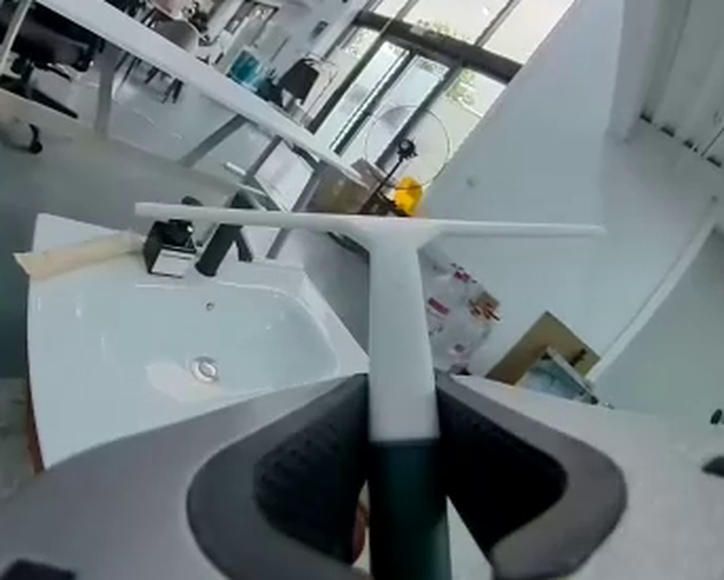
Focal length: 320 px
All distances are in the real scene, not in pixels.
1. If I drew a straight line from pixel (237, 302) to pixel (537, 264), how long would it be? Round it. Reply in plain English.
Roughly 2.7 metres in a straight line.
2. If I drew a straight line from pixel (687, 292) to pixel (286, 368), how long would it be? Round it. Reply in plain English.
Roughly 3.1 metres in a straight line.
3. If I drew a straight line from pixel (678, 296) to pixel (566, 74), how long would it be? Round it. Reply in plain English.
Roughly 2.4 metres in a straight line.
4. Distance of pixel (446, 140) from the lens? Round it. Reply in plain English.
That's 3.3 metres.
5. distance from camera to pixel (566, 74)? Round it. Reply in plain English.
I'd estimate 2.3 metres.
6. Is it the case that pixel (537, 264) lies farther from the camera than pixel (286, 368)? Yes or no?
Yes
